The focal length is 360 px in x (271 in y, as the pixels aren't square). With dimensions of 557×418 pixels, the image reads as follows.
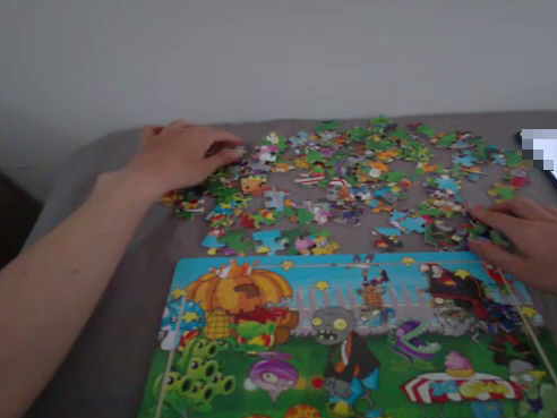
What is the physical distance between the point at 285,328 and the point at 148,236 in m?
0.171

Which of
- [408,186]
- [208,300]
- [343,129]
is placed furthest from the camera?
[343,129]

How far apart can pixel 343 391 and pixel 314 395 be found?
21mm

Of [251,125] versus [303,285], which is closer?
[303,285]

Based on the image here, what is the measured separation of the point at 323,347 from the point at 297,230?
0.136 metres

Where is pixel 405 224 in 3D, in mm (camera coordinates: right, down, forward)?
(124, 20, 349)

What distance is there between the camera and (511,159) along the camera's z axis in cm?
39.9

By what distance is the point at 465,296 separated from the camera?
0.294 m

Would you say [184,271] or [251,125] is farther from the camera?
[251,125]

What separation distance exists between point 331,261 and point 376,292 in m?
0.052

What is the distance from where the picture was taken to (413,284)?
30.4 centimetres

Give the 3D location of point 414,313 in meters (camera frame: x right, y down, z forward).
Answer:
(0.109, 0.111, 0.287)

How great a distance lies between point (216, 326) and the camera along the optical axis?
291 mm

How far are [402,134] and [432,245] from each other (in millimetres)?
201

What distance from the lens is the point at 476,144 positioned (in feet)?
1.376

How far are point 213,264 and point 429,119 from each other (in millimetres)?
358

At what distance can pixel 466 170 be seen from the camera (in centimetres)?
39.2

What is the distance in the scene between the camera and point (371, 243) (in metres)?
0.337

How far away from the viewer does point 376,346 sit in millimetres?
271

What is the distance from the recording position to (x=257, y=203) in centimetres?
37.4

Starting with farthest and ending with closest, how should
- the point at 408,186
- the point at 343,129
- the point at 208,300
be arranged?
the point at 343,129 → the point at 408,186 → the point at 208,300

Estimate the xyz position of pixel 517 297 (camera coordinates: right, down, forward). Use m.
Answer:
(0.196, 0.096, 0.289)
